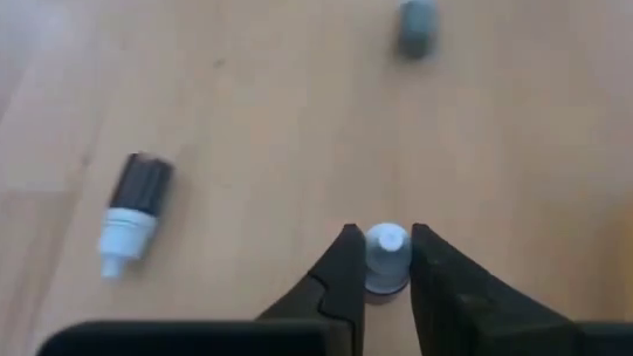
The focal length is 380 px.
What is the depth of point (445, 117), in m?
0.182
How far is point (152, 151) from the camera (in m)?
0.172
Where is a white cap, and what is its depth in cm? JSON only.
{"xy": [129, 225], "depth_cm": 14.2}
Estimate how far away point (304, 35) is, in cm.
20.1
